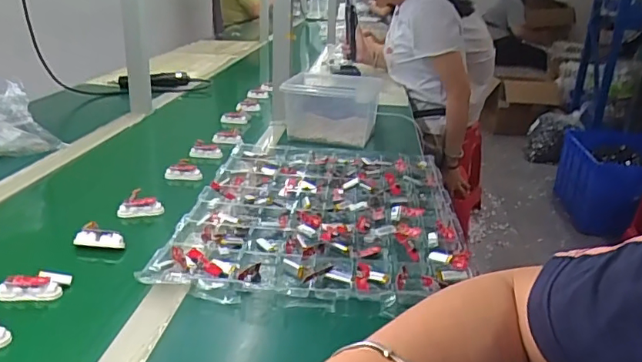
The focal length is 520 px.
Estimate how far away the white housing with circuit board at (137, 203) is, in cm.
75.0
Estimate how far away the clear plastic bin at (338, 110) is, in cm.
116.0
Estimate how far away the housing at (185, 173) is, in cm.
88.6
